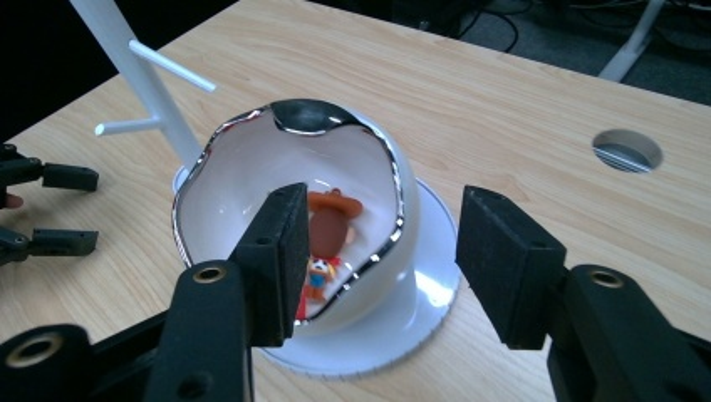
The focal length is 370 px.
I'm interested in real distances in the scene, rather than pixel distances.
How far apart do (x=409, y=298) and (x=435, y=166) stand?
12.6 cm

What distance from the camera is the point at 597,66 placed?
130.5cm

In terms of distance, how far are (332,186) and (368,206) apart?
29mm

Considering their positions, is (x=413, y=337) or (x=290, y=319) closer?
(x=290, y=319)

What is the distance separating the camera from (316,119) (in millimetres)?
184

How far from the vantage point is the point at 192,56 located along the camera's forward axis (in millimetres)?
473

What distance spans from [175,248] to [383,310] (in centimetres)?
17.8

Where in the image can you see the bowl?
(252,183)

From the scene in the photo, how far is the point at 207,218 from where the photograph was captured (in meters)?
0.223

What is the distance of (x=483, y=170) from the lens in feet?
0.990

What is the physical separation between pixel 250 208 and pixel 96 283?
0.145 m

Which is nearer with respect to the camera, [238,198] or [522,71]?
[238,198]

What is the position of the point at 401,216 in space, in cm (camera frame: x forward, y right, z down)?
(17.1, 2.2, 0.8)

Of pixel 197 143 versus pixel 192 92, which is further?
pixel 192 92

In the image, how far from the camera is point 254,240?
74mm

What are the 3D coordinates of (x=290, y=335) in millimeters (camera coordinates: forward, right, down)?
(81, -14, 30)

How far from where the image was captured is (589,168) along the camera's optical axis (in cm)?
28.9

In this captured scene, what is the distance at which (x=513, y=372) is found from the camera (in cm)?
21.1
